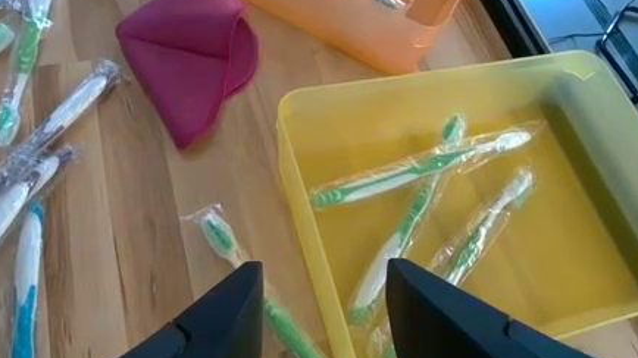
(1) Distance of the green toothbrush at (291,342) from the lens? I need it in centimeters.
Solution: I'd say 29 centimeters.
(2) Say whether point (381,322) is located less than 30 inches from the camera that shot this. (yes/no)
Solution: Yes
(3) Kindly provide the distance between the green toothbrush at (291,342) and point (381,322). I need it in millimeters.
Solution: Around 60 millimeters, point to point.
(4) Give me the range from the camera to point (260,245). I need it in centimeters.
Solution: Estimated at 32 centimeters.
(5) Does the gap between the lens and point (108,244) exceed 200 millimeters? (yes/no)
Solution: Yes
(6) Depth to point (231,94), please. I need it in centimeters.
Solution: Roughly 37 centimeters from the viewpoint.
